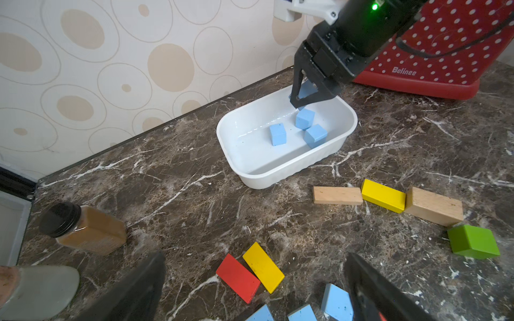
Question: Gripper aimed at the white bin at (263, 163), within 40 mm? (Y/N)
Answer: N

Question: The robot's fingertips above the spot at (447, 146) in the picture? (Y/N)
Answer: N

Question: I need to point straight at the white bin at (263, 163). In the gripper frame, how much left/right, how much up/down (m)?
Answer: right: 0.016; down: 0.082

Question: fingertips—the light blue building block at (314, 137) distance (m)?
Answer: 0.289

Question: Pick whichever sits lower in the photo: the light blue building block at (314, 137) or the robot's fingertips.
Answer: the robot's fingertips

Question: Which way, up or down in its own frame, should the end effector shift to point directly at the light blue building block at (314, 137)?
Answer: down

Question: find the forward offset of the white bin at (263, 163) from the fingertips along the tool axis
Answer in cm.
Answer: 26.0

